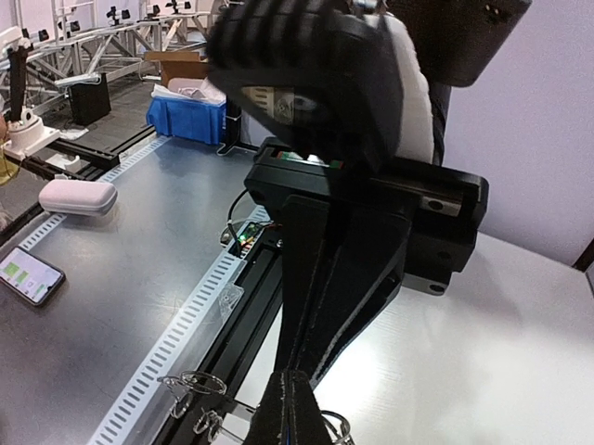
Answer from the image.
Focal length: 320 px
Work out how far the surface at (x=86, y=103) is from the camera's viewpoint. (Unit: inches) 93.4 inches
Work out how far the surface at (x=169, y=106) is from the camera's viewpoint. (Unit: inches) 29.2 inches
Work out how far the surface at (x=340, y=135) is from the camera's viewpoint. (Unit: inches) 2.9 inches
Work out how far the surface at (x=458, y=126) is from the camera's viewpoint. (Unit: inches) 22.7 inches
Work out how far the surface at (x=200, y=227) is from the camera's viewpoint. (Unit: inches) 21.9 inches
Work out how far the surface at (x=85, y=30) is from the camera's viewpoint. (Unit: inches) 109.6 inches
